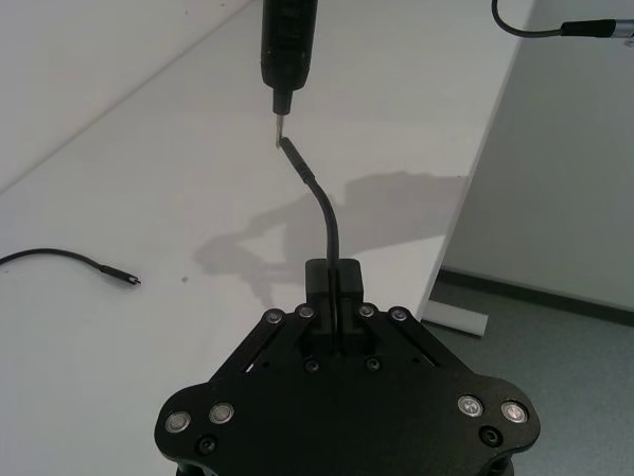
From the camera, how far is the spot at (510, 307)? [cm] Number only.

111.3

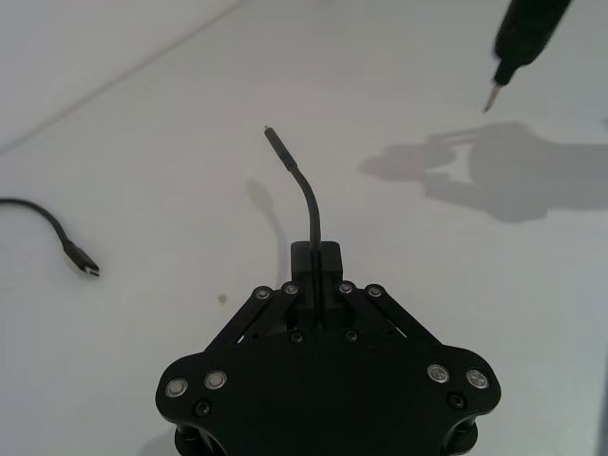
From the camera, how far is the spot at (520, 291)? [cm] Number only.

18.0

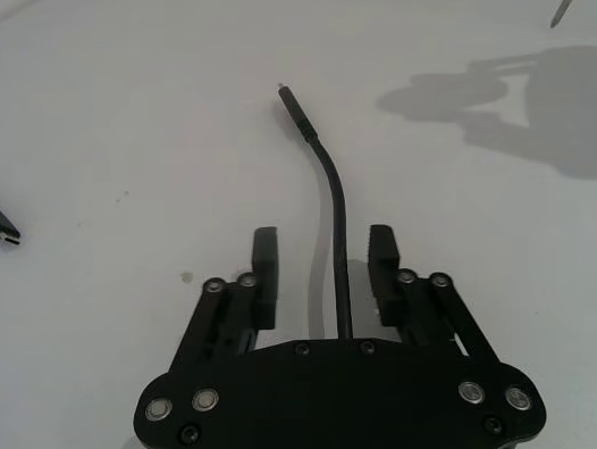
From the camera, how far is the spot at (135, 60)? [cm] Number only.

28.5

